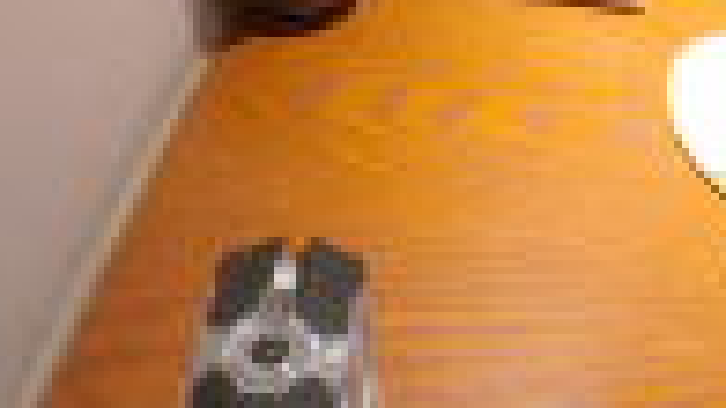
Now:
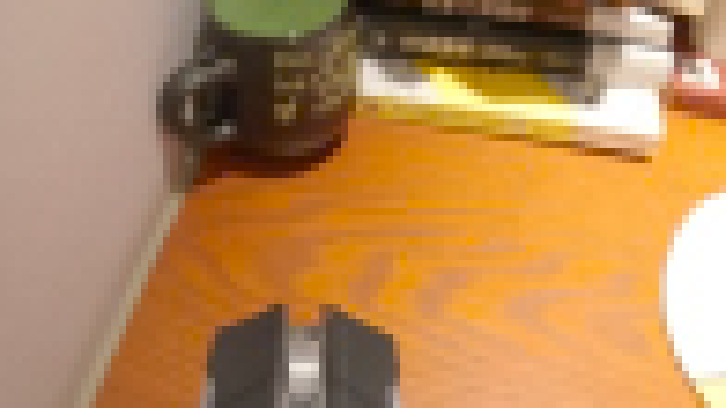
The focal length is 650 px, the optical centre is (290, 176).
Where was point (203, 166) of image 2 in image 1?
[227, 33]
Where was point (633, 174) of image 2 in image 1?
[627, 23]
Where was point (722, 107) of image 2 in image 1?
out of view
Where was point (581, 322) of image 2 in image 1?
[591, 129]
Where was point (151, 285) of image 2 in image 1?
[182, 125]
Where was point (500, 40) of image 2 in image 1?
out of view
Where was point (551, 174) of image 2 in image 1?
[550, 23]
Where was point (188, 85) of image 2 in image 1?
out of view
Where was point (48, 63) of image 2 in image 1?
out of view
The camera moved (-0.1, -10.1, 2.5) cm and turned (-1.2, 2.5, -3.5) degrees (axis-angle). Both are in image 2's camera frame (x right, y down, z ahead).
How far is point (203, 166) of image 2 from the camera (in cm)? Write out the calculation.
Same point in image 1: (227, 33)
Lens distortion: small
With the camera's turn undone = (227, 33) rotated by (1.2, -2.5, 3.5) degrees = (207, 13)
Parallax in y = 13 - 166 = -153 px
Pixels from centre = 13 - 176 = -163 px
Depth = (focal length × move down - pixels from centre × move ahead) / parallax = (650 × (-10.1) - (-163) × 2.5) / (-153) = (-6565 - (-407.5)) / (-153) = -6157.5 / (-153) = 40.2 cm
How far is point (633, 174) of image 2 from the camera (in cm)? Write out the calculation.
Same point in image 1: (627, 23)
Lens distortion: too large to triangulate
Depth ≈ 38.8 cm
